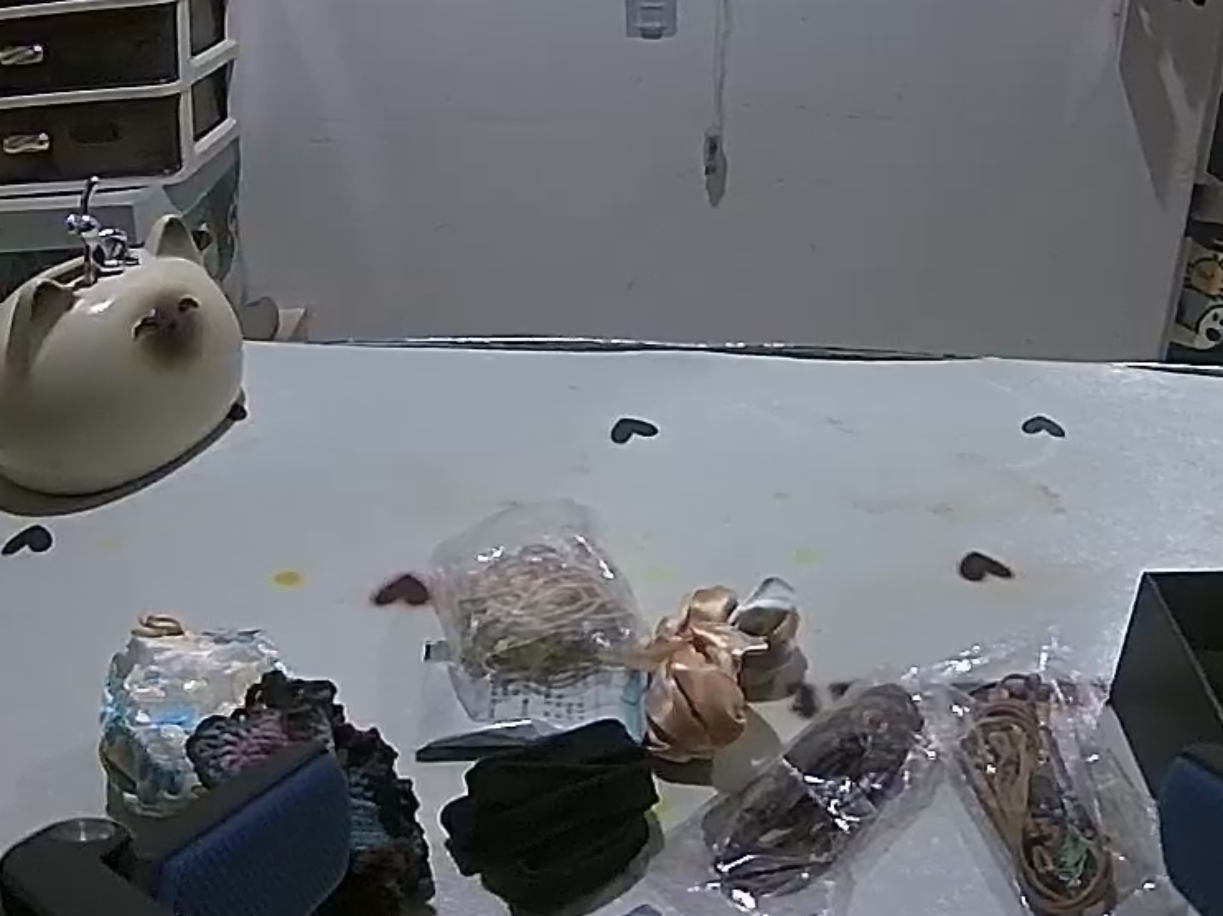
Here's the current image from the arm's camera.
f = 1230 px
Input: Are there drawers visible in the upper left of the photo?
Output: Yes, there are dark-fronted drawers in a white frame at the upper left.
Input: Can the hand, opened 100 mm, get around the item seen at 554,809? Answer yes or no.
Output: Yes.
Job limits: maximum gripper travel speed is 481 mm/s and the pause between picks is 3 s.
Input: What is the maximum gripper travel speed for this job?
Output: 481 mm/s
Input: Which is farther from the spot the photo was taken from, the item seen at 554,809 or the table seen at 843,455?
Output: The table.
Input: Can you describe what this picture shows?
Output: A white table holds clear bags of cord, a shiny peach fabric bundle, folded black material, yarn-like items and a rounded cream animal-shaped object, with two blue gripper fingers at the bottom.
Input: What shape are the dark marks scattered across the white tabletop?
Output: Heart
